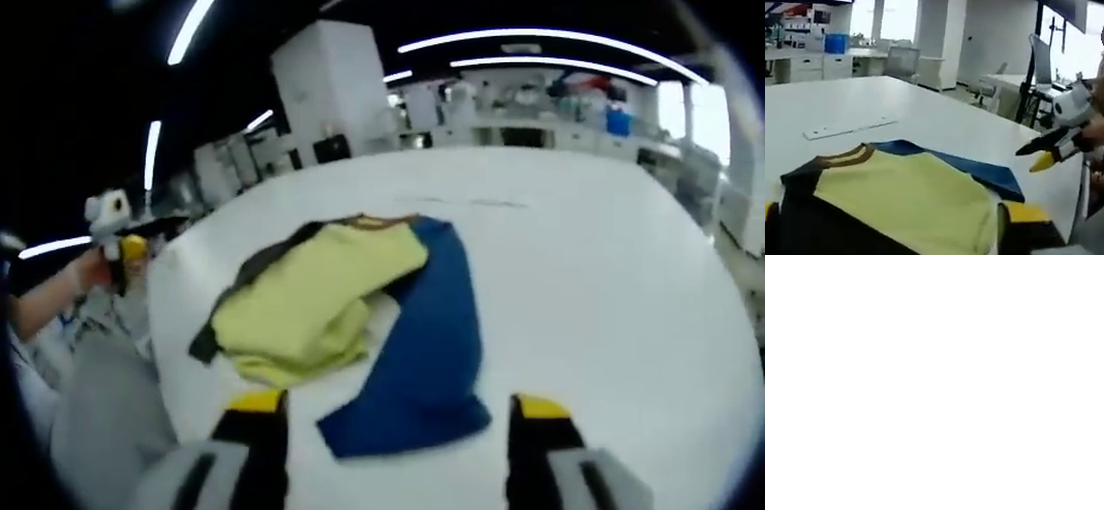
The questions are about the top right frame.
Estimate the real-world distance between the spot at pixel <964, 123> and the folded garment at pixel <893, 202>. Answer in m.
Roughly 0.485 m.

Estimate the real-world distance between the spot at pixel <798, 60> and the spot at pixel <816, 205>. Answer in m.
Roughly 2.295 m.

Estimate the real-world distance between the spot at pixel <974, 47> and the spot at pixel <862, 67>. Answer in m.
Roughly 3.095 m.

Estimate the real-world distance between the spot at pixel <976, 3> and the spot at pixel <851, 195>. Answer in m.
Roughly 5.749 m.

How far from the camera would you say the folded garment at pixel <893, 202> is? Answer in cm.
Roughly 34.1 cm.

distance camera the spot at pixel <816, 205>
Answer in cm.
Roughly 27.4 cm.

